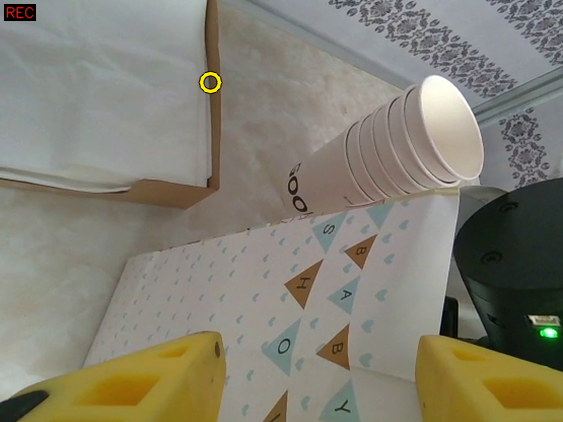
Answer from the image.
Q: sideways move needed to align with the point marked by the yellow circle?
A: 0.098 metres to the left
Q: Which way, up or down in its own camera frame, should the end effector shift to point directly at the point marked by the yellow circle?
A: up
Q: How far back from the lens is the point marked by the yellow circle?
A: 0.351 metres
